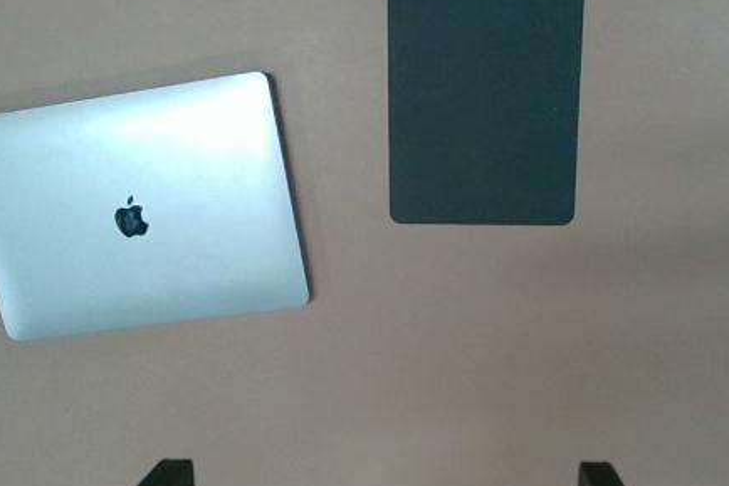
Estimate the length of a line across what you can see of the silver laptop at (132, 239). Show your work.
True size ~ 20.9 cm
Opposite edges: (109, 97), (146, 323)
Apparent size = sqrt((146 - 109)**2 + (323 - 97)**2) = 229 px
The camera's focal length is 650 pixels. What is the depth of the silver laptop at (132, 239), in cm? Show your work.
Distance from the camera = focal length * true size / apparent size = 650 * 20.9 / 229 = 59.3 cm
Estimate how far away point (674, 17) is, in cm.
53.9
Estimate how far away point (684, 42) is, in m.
0.54
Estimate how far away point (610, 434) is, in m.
0.62
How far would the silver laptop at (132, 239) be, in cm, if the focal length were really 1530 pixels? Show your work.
Distance from the camera = focal length * true size / apparent size = 1530 * 20.9 / 229 = 139.6 cm
